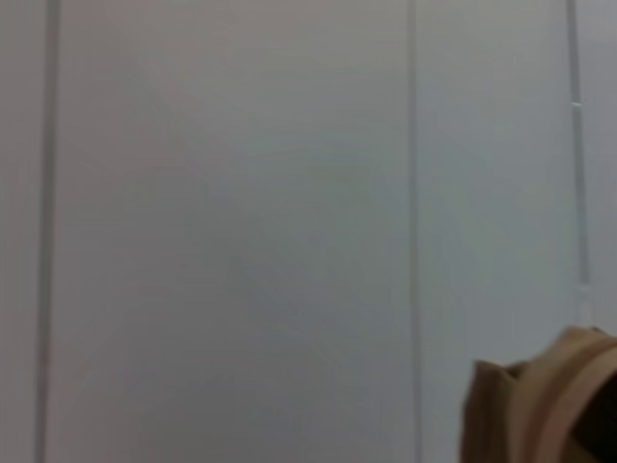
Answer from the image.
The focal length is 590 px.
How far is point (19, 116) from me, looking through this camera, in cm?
42 centimeters.
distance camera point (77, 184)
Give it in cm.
43 centimeters.
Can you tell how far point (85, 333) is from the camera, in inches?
17 inches.
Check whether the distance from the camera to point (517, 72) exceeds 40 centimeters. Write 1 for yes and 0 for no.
1
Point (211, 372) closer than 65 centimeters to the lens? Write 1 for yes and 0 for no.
1
